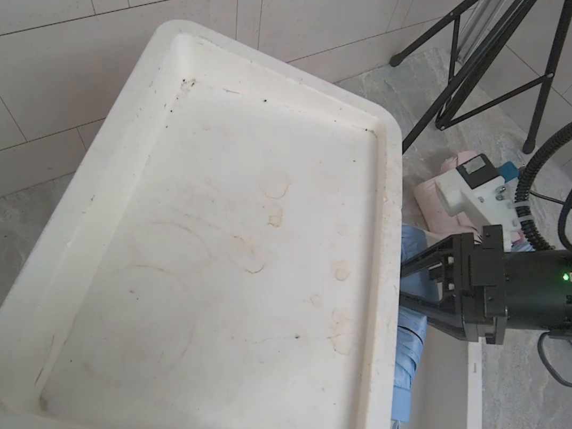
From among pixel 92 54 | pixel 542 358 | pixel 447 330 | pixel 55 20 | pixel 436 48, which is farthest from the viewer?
pixel 436 48

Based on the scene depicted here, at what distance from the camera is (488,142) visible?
0.69m

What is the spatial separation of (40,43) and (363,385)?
0.44 meters

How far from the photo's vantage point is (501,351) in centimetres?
48.9

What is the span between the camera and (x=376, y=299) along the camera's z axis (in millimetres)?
222

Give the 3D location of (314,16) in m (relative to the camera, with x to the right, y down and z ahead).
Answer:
(0.042, -0.276, 0.576)

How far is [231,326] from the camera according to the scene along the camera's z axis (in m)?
0.20

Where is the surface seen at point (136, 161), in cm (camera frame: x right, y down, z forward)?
(-9.8, -3.1, 23.6)

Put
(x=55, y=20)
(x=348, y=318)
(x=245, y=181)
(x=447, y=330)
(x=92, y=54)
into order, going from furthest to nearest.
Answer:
(x=92, y=54) → (x=55, y=20) → (x=447, y=330) → (x=245, y=181) → (x=348, y=318)

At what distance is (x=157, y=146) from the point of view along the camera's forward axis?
25.7 cm

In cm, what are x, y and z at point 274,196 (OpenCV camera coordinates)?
(-0.9, -1.0, 25.6)

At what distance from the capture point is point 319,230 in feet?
0.81

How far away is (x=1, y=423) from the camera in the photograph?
0.448 feet

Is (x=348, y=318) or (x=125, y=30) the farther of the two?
(x=125, y=30)

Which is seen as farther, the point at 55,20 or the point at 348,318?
the point at 55,20

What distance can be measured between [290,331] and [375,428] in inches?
2.62

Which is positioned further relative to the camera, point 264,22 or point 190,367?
point 264,22

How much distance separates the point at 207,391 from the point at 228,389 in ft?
0.04

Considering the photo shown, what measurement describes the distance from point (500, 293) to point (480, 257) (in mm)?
28

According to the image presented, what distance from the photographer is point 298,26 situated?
57.5cm

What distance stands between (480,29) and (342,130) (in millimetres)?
634

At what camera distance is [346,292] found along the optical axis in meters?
0.23

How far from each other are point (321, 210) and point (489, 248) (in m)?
0.13
